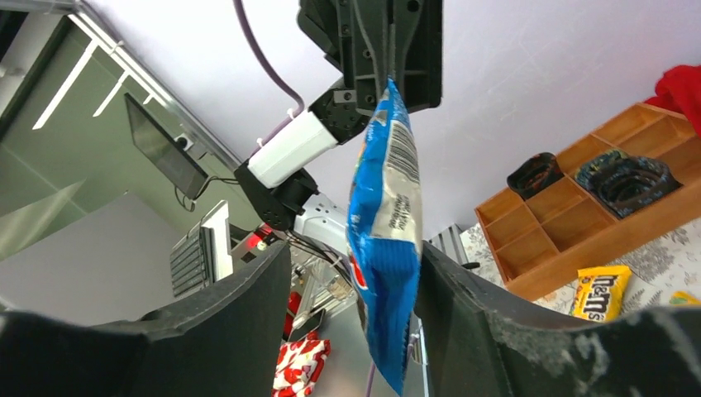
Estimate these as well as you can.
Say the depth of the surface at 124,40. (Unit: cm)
76.6 centimeters
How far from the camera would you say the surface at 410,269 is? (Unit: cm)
10.4 centimeters
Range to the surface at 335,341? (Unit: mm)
853 millimeters
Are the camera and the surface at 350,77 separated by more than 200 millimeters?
yes
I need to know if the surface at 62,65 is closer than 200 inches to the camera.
yes
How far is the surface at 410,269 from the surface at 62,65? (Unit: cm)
315.1 centimeters
